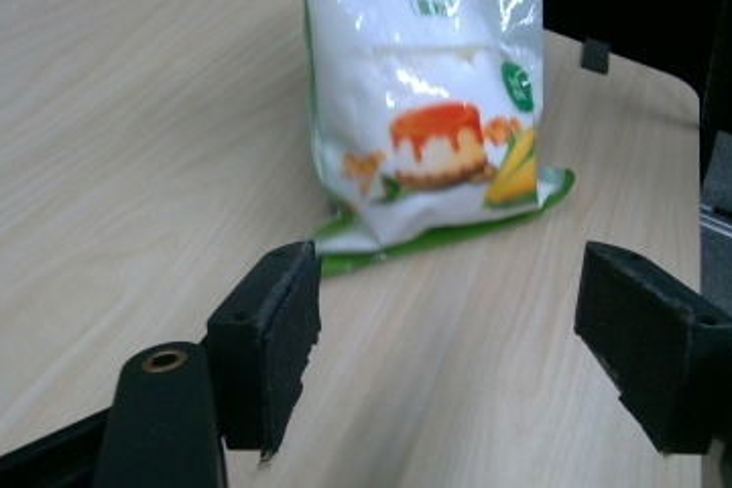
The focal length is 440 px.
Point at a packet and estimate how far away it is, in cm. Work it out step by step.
Pixel: (428, 66)
Edges: (313, 137), (536, 126)
Size in the image = √((536 - 313)² + (137 - 126)²) = 223 px
Real size ≈ 9.5 cm
Depth = focal length × real size / size in the image = 440 × 9.5 / 223 = 18.7 cm
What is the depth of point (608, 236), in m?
0.229
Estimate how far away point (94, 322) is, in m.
0.164
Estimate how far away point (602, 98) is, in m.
0.306
